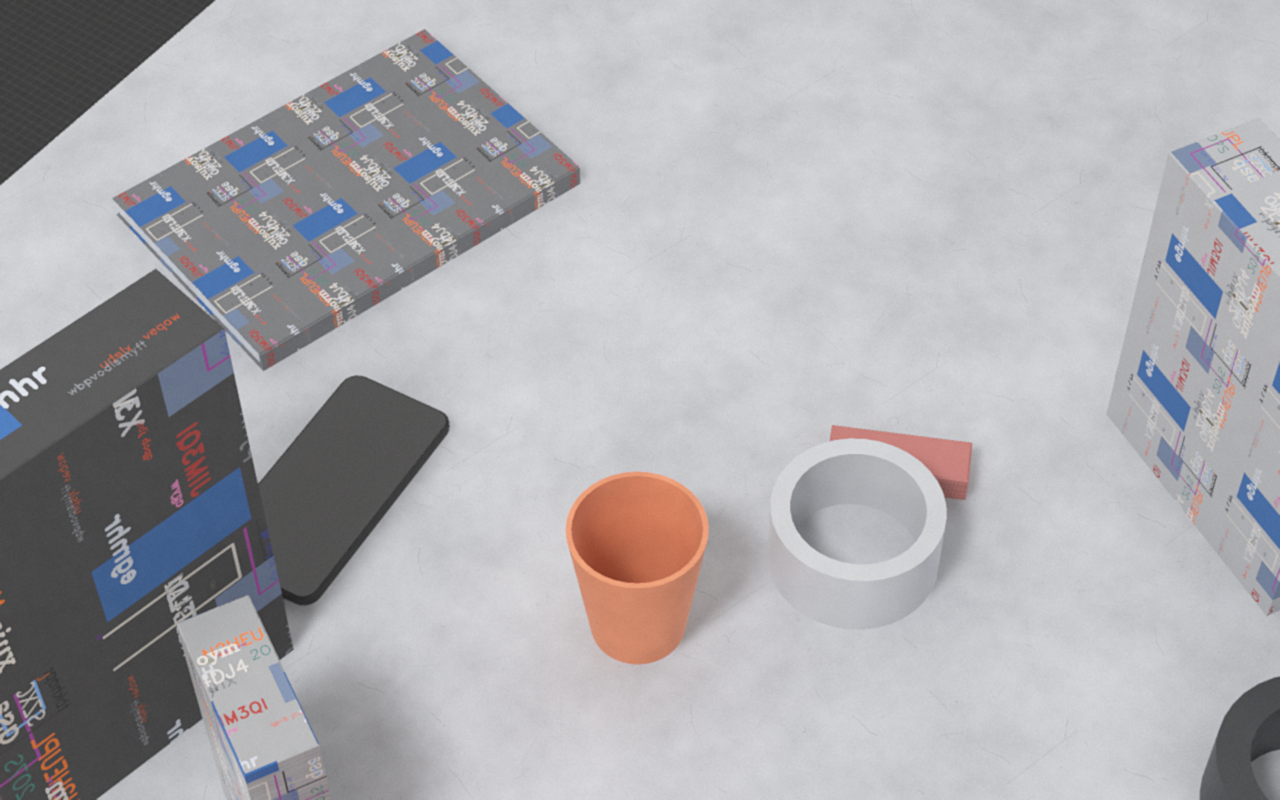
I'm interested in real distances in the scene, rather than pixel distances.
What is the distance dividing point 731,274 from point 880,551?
0.226 metres

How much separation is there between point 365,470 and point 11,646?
30.4 centimetres

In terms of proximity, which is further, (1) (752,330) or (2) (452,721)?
(1) (752,330)

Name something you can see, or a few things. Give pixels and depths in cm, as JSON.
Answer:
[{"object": "phone", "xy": [343, 480], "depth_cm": 139.5}, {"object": "box", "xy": [250, 708], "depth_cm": 111.9}]

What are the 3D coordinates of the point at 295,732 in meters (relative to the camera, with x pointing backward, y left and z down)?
(-1.111, 0.159, 0.154)

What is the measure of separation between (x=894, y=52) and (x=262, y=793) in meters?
0.749

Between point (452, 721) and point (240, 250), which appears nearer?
point (452, 721)

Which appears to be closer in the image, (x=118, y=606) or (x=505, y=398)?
(x=118, y=606)

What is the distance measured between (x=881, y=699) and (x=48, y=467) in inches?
18.82

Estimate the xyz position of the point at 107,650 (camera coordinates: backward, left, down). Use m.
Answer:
(-1.200, 0.266, 0.125)

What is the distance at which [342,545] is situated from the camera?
1366 millimetres

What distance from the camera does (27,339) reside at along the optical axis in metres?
1.474

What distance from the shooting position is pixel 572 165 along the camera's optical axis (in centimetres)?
154.2

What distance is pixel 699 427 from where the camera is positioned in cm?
142.9

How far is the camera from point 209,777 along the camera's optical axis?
128.2 cm

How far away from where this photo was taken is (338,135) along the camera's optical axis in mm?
1560

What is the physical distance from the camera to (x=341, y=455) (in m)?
1.406

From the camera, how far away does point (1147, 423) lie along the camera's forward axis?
1.389 m
